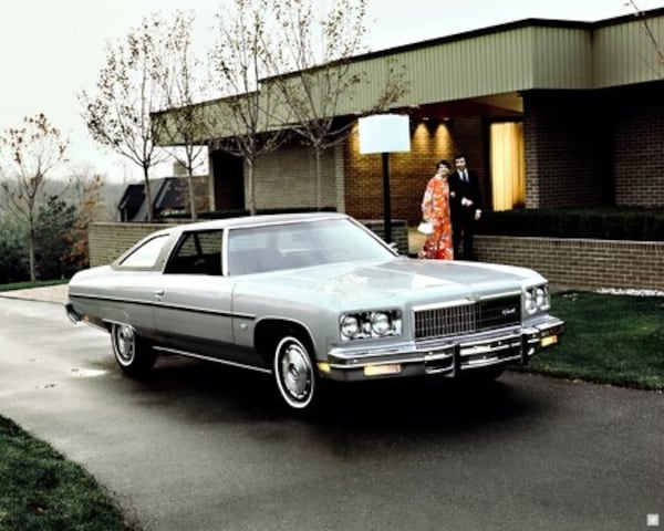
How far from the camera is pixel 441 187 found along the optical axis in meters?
13.9

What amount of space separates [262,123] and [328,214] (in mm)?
17321

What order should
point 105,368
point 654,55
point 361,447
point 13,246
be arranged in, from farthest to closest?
point 13,246, point 654,55, point 105,368, point 361,447

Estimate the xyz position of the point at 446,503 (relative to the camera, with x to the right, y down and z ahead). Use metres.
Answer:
(0.61, 1.27, 5.27)

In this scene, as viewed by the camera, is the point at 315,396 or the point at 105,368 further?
the point at 105,368

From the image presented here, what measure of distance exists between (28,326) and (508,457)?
1046cm

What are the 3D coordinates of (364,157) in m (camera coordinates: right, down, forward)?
(0.89, -2.93, 26.84)

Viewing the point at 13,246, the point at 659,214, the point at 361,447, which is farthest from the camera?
the point at 13,246

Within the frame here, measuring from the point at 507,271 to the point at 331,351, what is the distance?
1.78 m

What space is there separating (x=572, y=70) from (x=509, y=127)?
344 inches

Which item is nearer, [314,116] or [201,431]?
[201,431]

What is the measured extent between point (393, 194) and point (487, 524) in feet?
72.7

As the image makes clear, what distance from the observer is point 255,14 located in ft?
67.1

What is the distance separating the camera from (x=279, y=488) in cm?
574

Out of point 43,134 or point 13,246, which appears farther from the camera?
point 13,246

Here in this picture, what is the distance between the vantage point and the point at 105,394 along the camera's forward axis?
29.3ft

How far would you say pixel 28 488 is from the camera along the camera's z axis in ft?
19.0

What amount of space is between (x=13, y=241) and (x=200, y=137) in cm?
2311

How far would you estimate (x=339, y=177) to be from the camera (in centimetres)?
2669

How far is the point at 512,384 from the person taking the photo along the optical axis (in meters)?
8.27

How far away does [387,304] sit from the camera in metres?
6.83

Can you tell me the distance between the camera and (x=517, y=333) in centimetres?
722

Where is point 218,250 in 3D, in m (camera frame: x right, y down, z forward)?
(-1.00, -0.13, 8.70)
